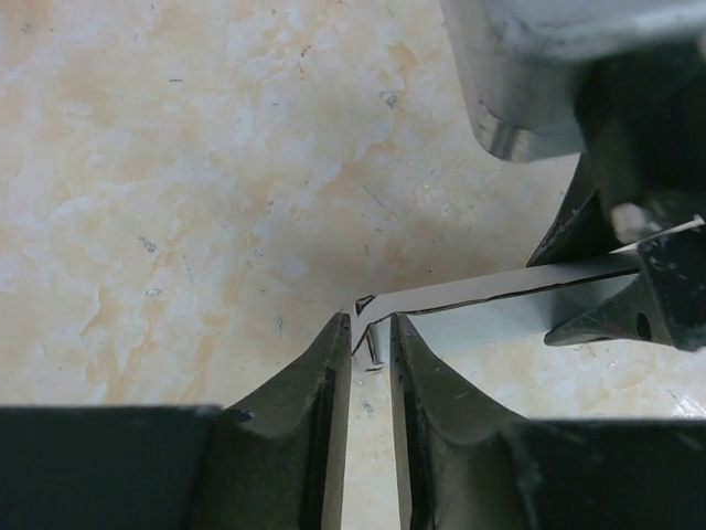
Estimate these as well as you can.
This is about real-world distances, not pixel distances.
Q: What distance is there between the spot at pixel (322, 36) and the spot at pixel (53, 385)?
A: 235 mm
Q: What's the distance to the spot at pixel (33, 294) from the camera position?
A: 250 mm
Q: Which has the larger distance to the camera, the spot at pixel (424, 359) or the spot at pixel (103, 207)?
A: the spot at pixel (103, 207)
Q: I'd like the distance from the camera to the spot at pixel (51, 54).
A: 260 mm
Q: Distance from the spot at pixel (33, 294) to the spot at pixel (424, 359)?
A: 232 mm
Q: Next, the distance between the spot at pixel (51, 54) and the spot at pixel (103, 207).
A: 88 mm
